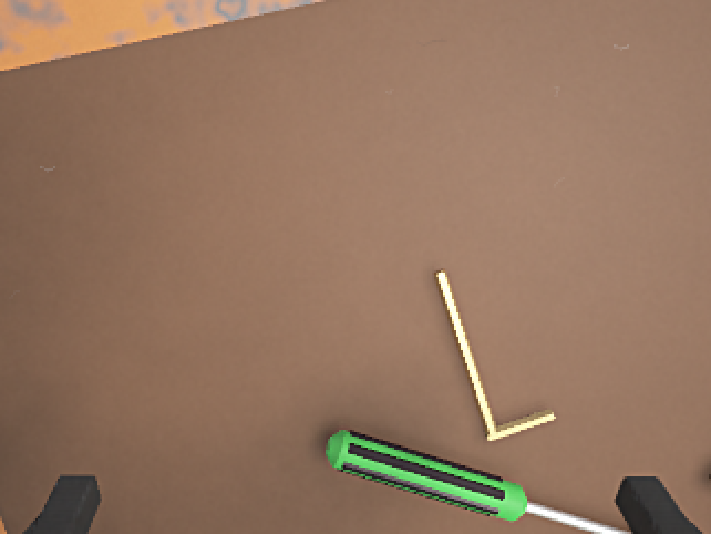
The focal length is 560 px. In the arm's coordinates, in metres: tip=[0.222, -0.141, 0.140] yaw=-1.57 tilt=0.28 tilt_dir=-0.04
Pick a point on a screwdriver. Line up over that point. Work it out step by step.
Screwdriver: pixel (448, 481)
Going straight down, the gripper lands at: (339, 372)
Offset right in the picture ≈ 0.034 m
Offset up in the picture ≈ -0.032 m
Picture right, in the arm's axes = (cos(yaw), sin(yaw)) = (cos(-1.57), sin(-1.57)) = (0.001, -1.000)
Picture up, in the arm's axes = (-sin(yaw), cos(yaw)) = (1.000, 0.001)
Move = offset right × picture right + offset up × picture up = 0.034 × (0.001, -1.000) + (-0.032) × (1.000, 0.001) = (-0.032, -0.034) m
Goal = tip + move = (0.222, -0.141) + (-0.032, -0.034) = (0.190, -0.175) m
Distance to move = √((-0.032)² + (-0.034)²) = 0.047 m
Already lined up (within 0.02 m)? 0.047 ≥ 0.02, so no
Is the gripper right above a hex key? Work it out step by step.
Hex key: pixel (472, 368)
Going straight down, the gripper lands at: (339, 372)
Offset right in the picture ≈ 0.041 m
Offset up in the picture ≈ 0.002 m
Picture right, in the arm's axes = (cos(yaw), sin(yaw)) = (cos(-1.57), sin(-1.57)) = (0.001, -1.000)
Picture up, in the arm's axes = (-sin(yaw), cos(yaw)) = (1.000, 0.001)
Move = offset right × picture right + offset up × picture up = 0.041 × (0.001, -1.000) + 0.002 × (1.000, 0.001) = (0.002, -0.041) m
Goal = tip + move = (0.222, -0.141) + (0.002, -0.041) = (0.224, -0.182) m
Distance to move = √(0.002² + (-0.041)²) = 0.041 m
Lined up (within 0.02 m)? 0.041 ≥ 0.02, so no
